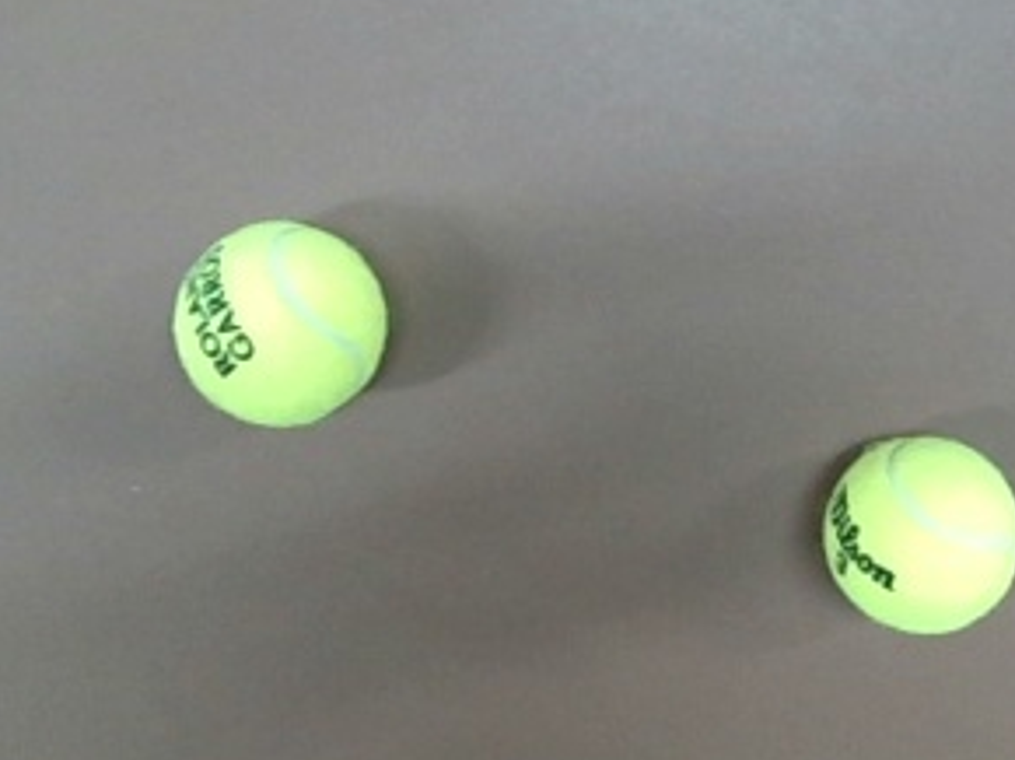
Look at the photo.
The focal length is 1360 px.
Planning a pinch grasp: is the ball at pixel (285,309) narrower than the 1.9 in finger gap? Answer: no
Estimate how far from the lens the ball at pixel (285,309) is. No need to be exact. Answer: 42 cm
